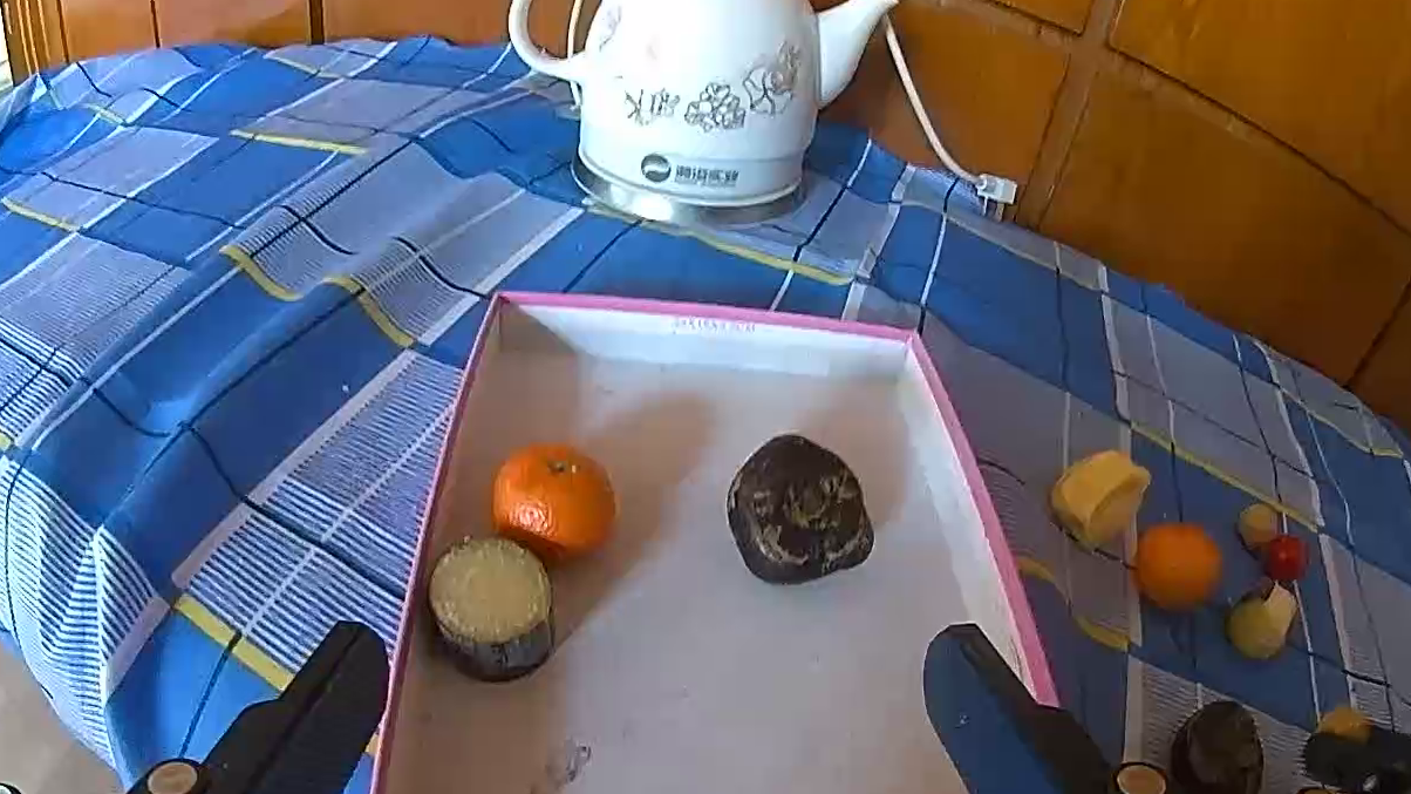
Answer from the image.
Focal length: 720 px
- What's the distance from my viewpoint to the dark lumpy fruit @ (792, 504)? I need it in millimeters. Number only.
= 231
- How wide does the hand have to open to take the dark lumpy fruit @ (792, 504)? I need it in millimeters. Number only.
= 45
